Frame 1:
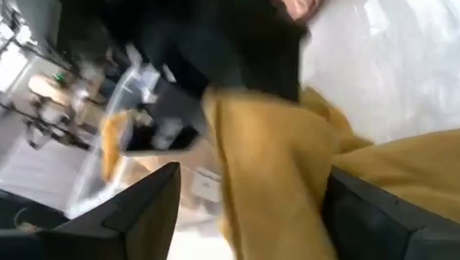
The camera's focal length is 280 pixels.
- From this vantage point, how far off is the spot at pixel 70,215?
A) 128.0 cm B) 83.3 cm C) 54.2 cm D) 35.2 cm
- D
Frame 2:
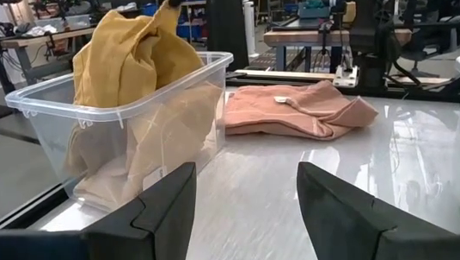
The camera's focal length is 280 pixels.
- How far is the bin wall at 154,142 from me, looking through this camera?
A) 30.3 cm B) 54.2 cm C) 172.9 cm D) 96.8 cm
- A
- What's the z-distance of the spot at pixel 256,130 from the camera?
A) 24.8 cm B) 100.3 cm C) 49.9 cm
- C
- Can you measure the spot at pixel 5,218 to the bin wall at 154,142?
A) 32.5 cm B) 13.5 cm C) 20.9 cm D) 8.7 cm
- C
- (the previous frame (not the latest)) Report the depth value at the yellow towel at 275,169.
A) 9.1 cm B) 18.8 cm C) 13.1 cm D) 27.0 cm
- A
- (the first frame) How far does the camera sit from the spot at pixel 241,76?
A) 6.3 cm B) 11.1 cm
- B
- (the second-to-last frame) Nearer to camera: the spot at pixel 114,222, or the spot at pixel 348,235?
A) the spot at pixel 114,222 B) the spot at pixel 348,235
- A
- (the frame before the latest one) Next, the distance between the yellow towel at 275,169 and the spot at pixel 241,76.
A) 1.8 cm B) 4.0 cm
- B
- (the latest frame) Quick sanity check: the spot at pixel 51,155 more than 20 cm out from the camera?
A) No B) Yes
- B
